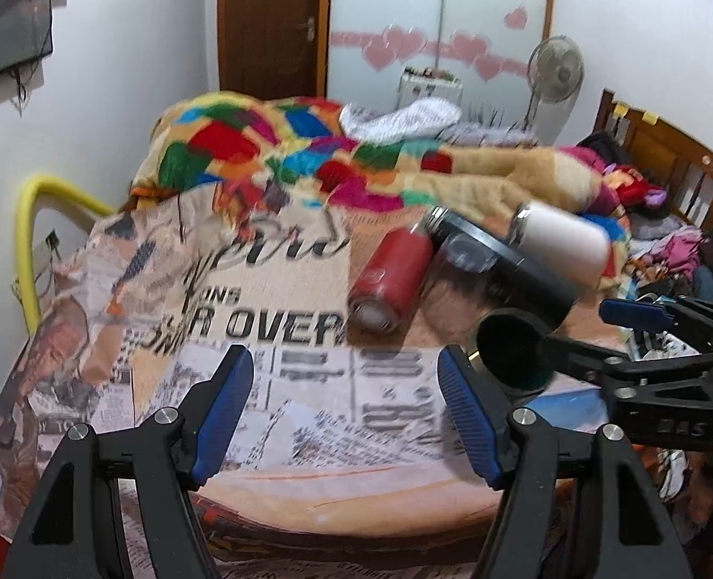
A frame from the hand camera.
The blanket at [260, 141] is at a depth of 29.5 in.
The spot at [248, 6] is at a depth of 70.0 in.
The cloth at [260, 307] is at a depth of 13.7 in.
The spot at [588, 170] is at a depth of 26.4 in.
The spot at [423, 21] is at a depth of 60.3 in.
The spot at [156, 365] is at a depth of 13.1 in.
